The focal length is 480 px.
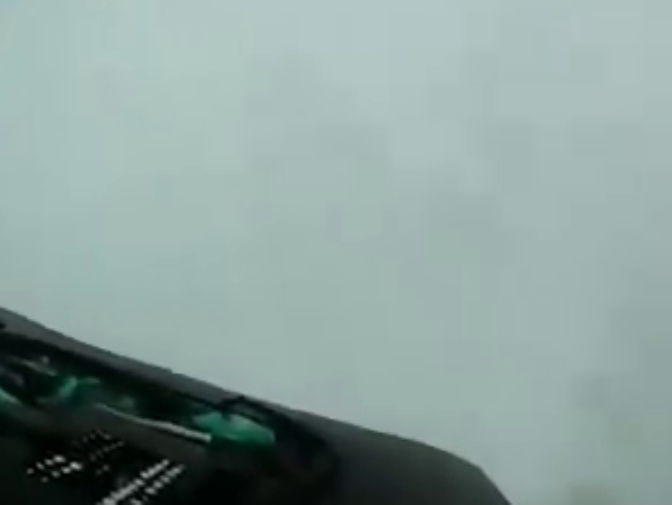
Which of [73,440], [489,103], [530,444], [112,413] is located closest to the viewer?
[73,440]

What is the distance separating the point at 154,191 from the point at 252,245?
0.174m

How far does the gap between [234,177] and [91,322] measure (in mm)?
298

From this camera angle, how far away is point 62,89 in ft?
2.313

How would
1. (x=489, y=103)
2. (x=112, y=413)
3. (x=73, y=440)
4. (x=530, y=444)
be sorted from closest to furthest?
(x=73, y=440)
(x=112, y=413)
(x=530, y=444)
(x=489, y=103)

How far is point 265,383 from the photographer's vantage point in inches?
23.90

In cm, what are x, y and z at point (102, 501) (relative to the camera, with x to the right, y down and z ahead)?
(-9.8, 9.5, 15.8)

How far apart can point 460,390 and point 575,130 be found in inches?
16.18

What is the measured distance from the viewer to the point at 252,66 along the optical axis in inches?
26.53

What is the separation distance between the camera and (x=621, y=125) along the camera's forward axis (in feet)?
2.024

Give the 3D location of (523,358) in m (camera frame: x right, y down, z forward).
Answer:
(0.246, 0.135, 0.582)

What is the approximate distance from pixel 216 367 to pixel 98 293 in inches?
8.59

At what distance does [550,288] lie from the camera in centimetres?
59.2

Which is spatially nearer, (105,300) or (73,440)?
(73,440)

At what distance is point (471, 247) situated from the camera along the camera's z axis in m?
0.609

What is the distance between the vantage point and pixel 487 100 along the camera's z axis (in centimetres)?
63.7

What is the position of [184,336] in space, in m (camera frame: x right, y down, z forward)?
(-0.209, 0.109, 0.626)

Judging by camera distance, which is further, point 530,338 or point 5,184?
point 5,184

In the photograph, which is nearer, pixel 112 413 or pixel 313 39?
pixel 112 413

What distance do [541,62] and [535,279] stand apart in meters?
0.337

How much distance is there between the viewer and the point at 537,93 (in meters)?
0.633

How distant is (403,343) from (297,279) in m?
0.161

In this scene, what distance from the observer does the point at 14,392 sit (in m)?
0.240
